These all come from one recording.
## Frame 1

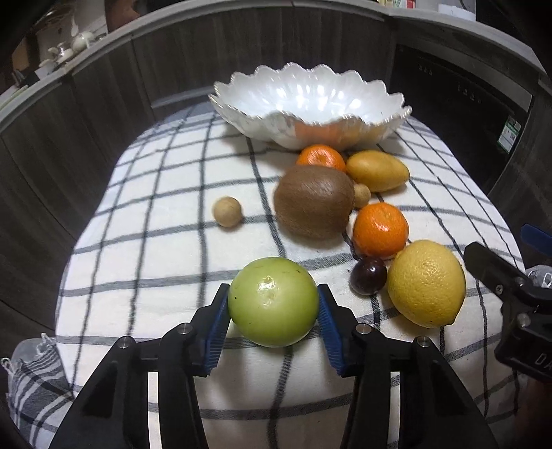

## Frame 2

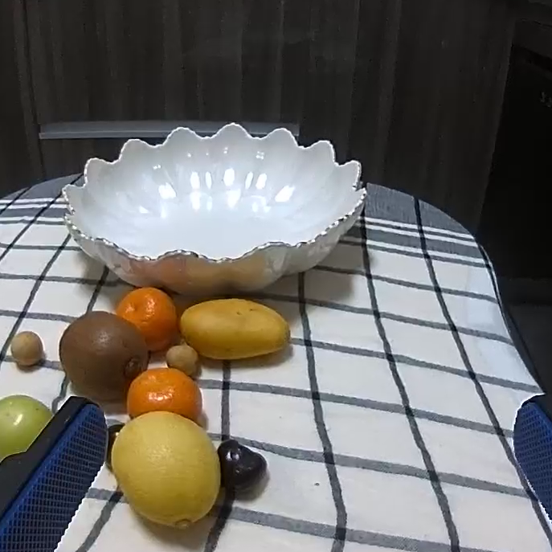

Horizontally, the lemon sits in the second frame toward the left.
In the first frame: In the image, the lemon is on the right.
